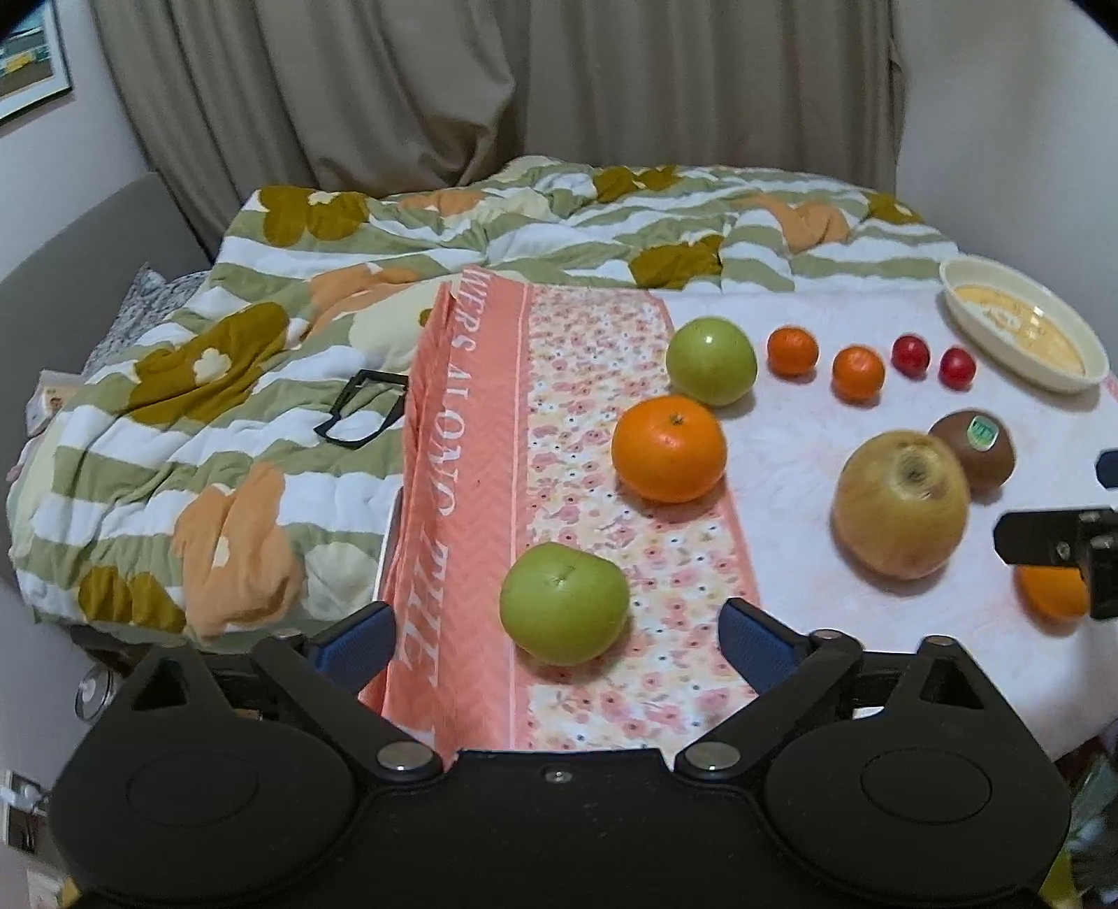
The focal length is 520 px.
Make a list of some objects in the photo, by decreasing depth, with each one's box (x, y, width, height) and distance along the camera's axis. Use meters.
floral green quilt: [8, 158, 948, 490], 0.609 m
floral pink cloth: [525, 287, 228, 466], 0.360 m
orange fruit: [767, 326, 52, 52], 0.308 m
red cherry tomato: [892, 334, 38, 44], 0.302 m
red cherry tomato: [939, 347, 37, 44], 0.291 m
orange fruit: [832, 345, 53, 58], 0.286 m
green apple: [666, 317, 91, 90], 0.284 m
orange fruit: [611, 396, 116, 107], 0.245 m
brown kiwi: [929, 410, 87, 86], 0.219 m
green apple: [500, 542, 130, 124], 0.193 m

